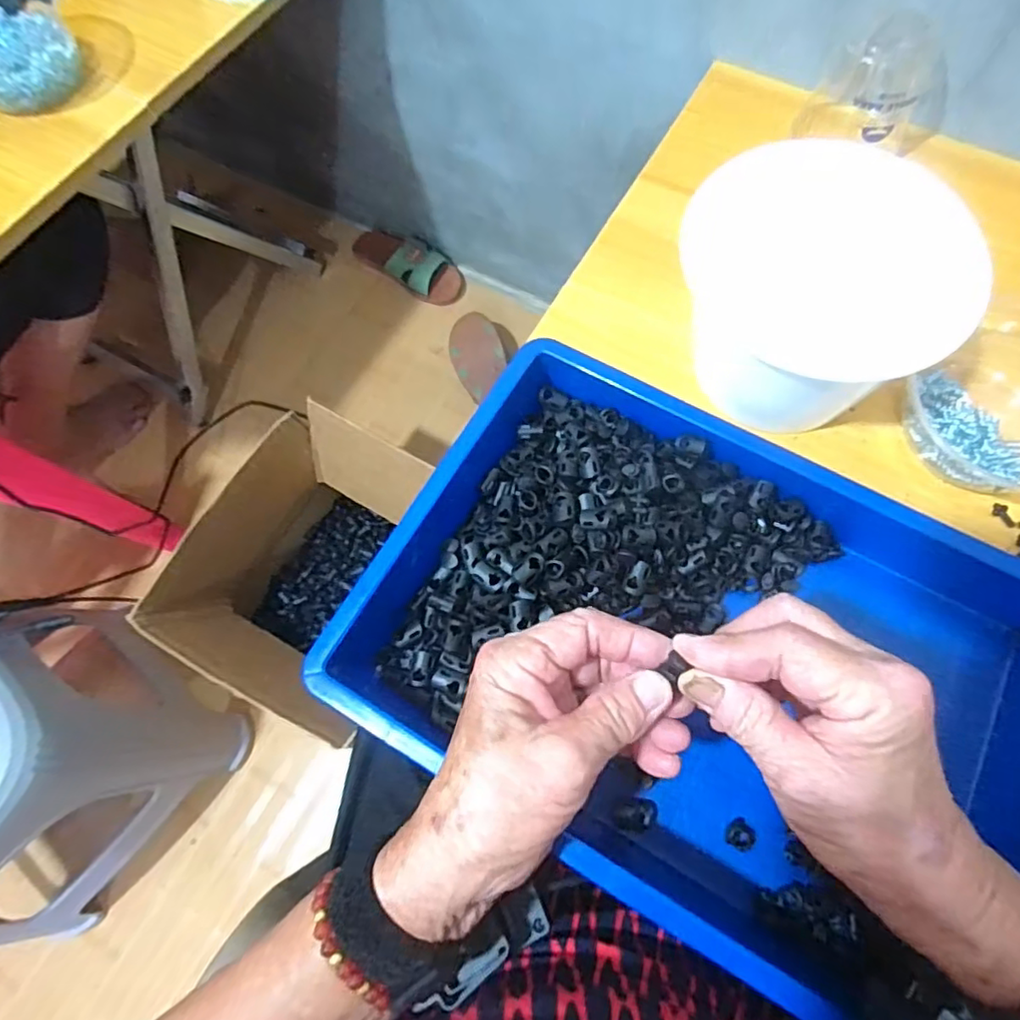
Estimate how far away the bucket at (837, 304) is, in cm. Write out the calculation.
Opposite edges: (682, 276), (994, 276)
Real size ≈ 20.7 cm
Apparent size = 994 - 682 = 312 px
Focal length ≈ 600 px
Distance from the camera = focal length × real size / apparent size = 600 × 20.7 / 312 = 39.8 cm
